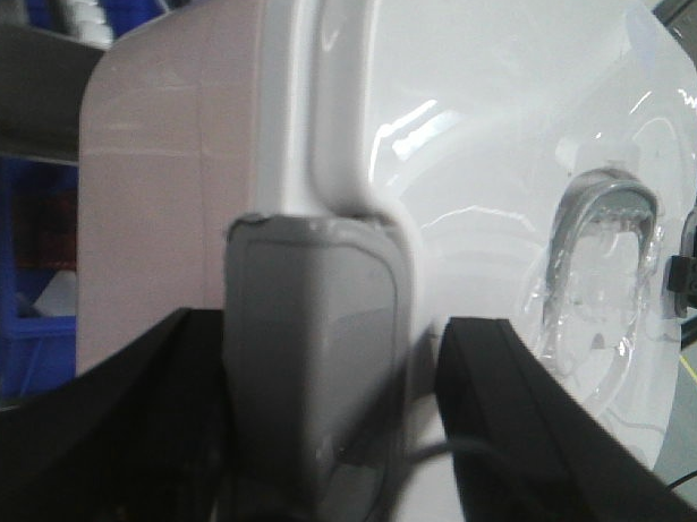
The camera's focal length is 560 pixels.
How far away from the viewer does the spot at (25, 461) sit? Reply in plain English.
In camera coordinates, the spot at (25, 461) has a depth of 6.1 centimeters.
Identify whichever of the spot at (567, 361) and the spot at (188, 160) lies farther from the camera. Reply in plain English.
Given the spot at (567, 361) and the spot at (188, 160), the farther one from the lens is the spot at (567, 361).
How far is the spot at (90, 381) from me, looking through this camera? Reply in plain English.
The spot at (90, 381) sits 8.0 centimeters from the camera.
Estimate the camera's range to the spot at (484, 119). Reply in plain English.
The estimated depth of the spot at (484, 119) from the camera is 12.3 centimeters.
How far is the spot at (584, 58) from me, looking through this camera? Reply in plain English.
The estimated depth of the spot at (584, 58) from the camera is 15.0 centimeters.
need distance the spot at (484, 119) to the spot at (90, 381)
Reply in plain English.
As the crow flies, the spot at (484, 119) to the spot at (90, 381) is 9.3 centimeters.
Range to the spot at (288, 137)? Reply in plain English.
The camera sees the spot at (288, 137) at a depth of 9.9 centimeters.
